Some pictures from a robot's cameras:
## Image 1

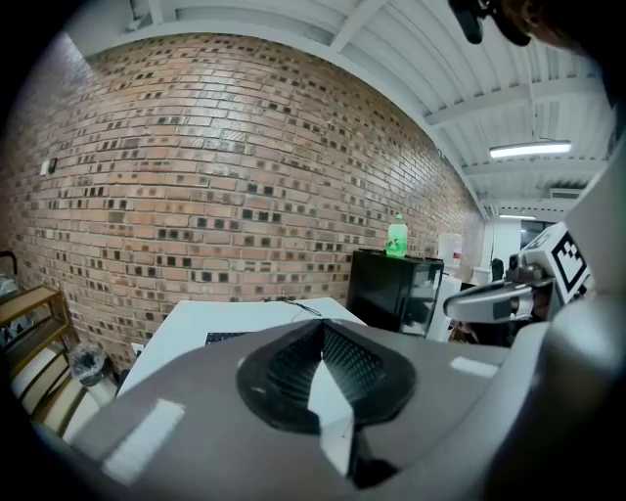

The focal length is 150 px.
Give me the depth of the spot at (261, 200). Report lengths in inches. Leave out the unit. 25.2
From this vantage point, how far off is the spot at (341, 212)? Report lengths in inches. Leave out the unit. 32.7
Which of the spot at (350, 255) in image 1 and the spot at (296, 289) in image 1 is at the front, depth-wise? spot at (296, 289) in image 1
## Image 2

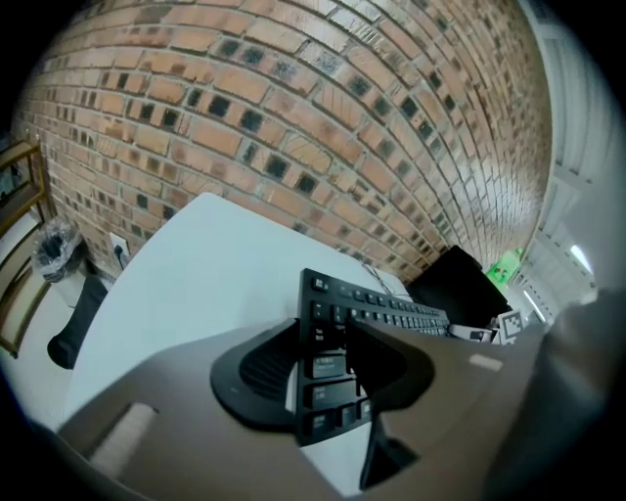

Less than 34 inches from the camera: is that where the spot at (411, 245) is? Yes.
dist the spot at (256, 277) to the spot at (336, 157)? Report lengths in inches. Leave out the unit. 11.7
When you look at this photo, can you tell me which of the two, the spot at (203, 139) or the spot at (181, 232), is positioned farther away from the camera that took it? spot at (203, 139)
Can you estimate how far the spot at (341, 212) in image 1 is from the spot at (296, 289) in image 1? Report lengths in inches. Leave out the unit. 19.9
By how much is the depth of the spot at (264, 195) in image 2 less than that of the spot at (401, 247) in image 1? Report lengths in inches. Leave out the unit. 13.4
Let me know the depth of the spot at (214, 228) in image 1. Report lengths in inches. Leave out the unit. 22.3
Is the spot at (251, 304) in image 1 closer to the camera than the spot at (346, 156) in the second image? No.
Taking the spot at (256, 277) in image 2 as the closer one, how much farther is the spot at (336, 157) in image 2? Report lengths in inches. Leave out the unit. 3.1
